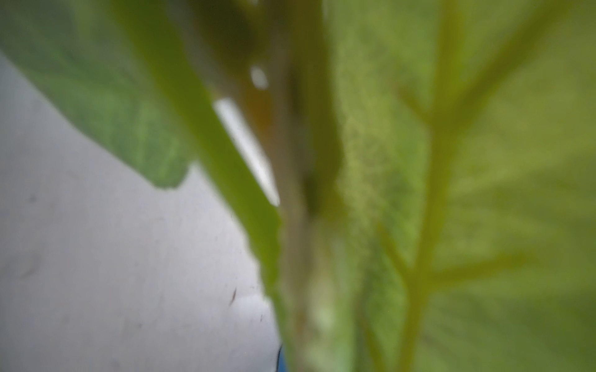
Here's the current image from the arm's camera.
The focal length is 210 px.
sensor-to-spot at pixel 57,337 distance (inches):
2
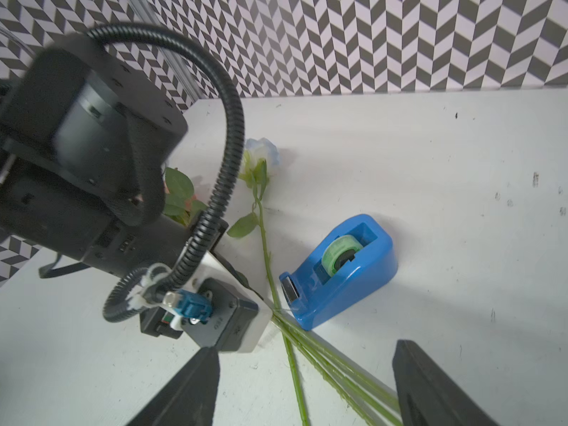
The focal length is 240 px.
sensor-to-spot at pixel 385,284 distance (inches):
9
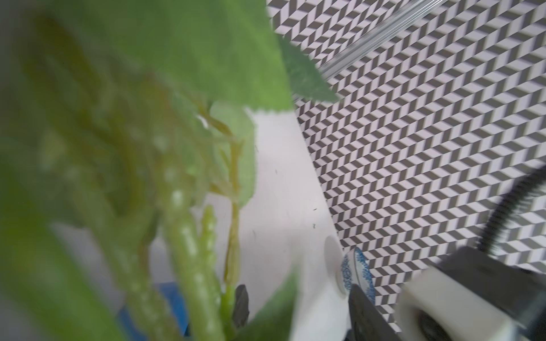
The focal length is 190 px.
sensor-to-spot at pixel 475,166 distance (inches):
19
